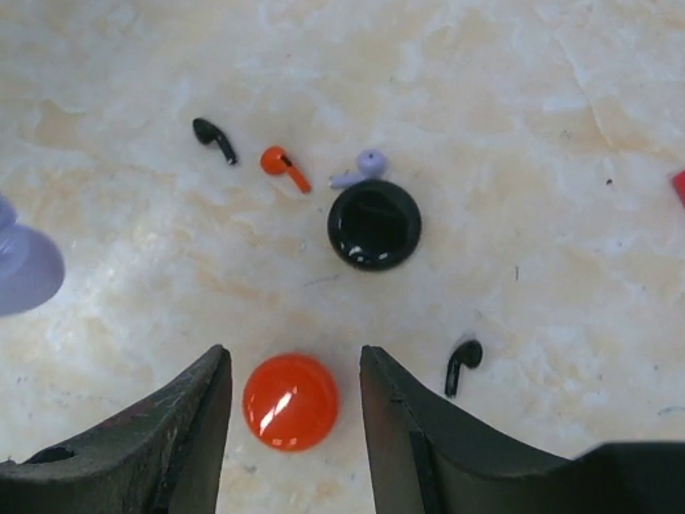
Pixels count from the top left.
How wide should I open the fingers to get around the red disc @ [289, 402]? (in centimeters) Tell me briefly.

Probably around 4.7 centimetres.

Estimate the camera's range to the tiny black earbud @ [207, 134]. (in centimeters) Tell me briefly.

Approximately 29.2 centimetres.

